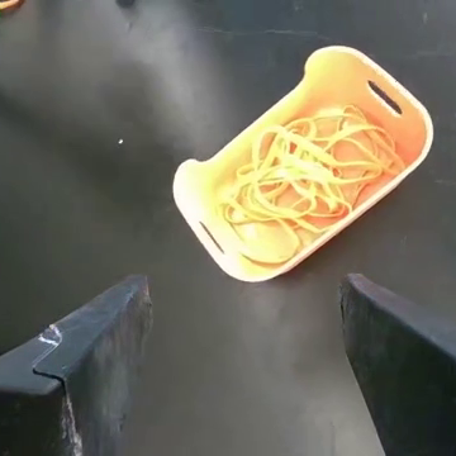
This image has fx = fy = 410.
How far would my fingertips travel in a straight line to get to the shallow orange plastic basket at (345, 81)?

Approx. 23.8 cm

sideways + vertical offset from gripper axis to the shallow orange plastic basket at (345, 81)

8.6 cm right; 5.0 cm up

